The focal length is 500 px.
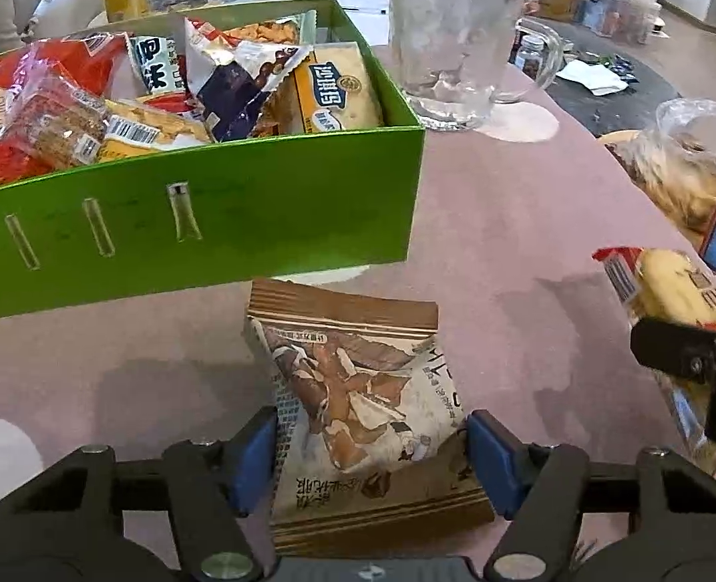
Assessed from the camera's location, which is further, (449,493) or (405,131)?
(405,131)

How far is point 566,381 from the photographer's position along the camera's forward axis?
18.8 cm

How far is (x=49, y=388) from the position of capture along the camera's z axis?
0.575 ft

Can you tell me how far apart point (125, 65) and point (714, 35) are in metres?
4.569

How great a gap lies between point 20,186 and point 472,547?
0.670 ft

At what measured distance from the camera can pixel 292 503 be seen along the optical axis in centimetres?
12.3

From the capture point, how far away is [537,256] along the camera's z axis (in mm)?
237

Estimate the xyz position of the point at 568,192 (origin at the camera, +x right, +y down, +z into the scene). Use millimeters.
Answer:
(125, -60, 276)

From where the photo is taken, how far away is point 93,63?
270mm

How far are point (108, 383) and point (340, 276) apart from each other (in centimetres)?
10.9

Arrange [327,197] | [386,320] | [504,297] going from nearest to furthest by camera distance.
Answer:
[386,320] → [327,197] → [504,297]

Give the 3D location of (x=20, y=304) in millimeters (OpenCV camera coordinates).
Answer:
(-157, 5, 195)

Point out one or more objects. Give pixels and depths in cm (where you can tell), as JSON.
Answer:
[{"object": "pink tablecloth", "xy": [505, 230], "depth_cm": 24.9}, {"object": "glass mug", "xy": [455, 50]}, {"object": "green box", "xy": [158, 230], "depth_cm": 18.8}, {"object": "brown nut packet", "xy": [365, 397], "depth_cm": 14.0}]

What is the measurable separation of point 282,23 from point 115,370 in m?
0.246

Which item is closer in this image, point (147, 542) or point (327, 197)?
point (147, 542)

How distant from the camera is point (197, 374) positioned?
0.185 m

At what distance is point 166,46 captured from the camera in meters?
0.274

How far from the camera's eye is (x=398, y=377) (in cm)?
14.8
